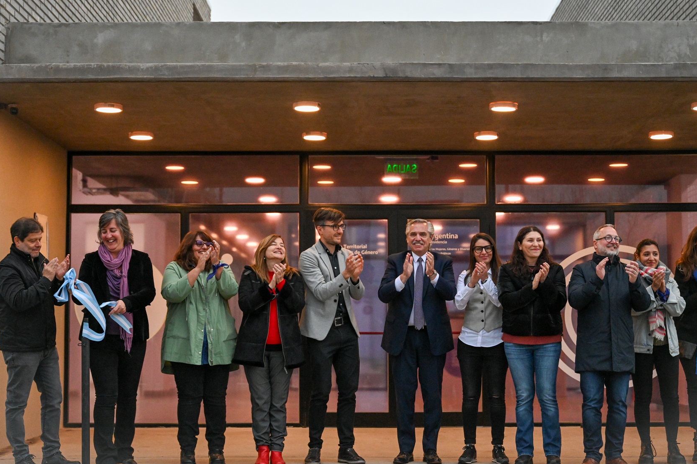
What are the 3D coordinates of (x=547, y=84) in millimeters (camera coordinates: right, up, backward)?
(1647, 1219, -6919)

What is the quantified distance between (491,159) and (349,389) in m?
3.71

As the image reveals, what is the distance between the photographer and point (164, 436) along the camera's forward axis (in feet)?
28.0

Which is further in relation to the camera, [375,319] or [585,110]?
[375,319]

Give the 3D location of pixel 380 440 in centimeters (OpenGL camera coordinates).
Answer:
(32, -206, -829)

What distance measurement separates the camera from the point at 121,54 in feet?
24.5

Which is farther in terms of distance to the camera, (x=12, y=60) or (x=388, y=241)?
(x=388, y=241)

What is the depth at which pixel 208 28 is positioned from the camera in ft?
24.5

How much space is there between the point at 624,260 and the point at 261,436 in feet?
10.9

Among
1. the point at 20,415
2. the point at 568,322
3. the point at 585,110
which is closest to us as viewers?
the point at 20,415

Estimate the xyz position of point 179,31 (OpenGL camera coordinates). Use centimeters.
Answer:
(-150, 178, -749)

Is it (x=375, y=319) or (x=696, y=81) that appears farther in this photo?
(x=375, y=319)

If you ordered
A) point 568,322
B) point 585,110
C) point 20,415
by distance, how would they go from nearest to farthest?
point 20,415, point 585,110, point 568,322

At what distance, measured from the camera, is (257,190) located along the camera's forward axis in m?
9.41

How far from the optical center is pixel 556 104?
7503 millimetres

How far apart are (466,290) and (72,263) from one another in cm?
482

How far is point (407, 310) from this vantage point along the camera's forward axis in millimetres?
6811

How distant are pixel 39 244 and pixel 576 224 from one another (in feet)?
18.7

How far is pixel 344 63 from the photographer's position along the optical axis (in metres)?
6.81

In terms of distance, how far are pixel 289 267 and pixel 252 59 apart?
1.97 meters

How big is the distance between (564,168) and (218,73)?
14.5ft

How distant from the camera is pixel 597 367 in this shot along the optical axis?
6.45 meters

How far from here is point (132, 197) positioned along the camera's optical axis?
9.43 meters
